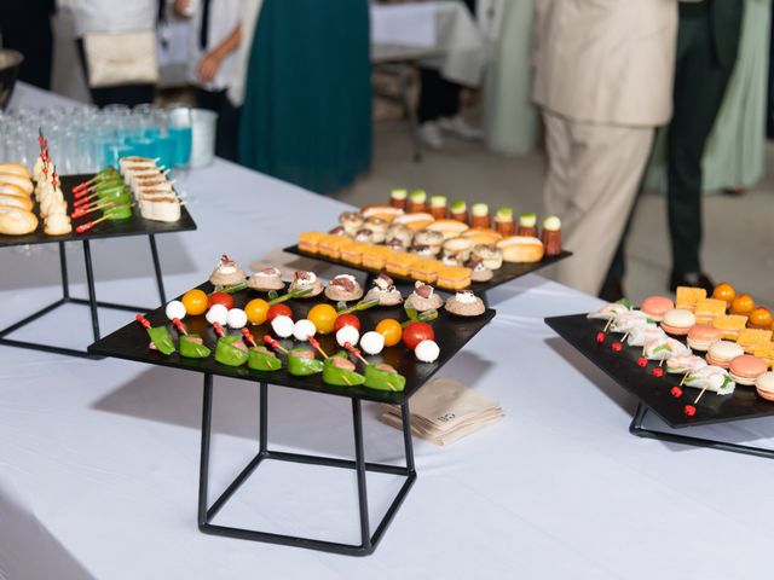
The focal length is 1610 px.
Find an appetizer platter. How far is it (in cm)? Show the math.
Pixel: (304, 331)
Edge pixels: (97, 342), (478, 331)
Size in the image = sqrt((478 - 97)^2 + (342 - 331)^2) = 381 px
True size: about 34.0 cm
Depth = focal length * true size / size in the image = 1610 * 34.0 / 381 = 143.7 cm
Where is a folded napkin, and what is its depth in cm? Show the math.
Pixel: (445, 411)
Edge pixels: (380, 417), (501, 407)
Size in the image = sqrt((501 - 380)^2 + (417 - 407)^2) = 121 px
True size: about 11.8 cm
Depth = focal length * true size / size in the image = 1610 * 11.8 / 121 = 157.0 cm
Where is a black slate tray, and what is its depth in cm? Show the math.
Pixel: (368, 319)
Edge pixels: (88, 348), (458, 348)
Size in the image = 458 - 88 = 370 px
True size: about 32.7 cm
Depth = focal length * true size / size in the image = 1610 * 32.7 / 370 = 142.3 cm
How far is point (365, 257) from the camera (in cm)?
178.8
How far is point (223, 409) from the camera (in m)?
1.605
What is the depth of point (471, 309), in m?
1.495
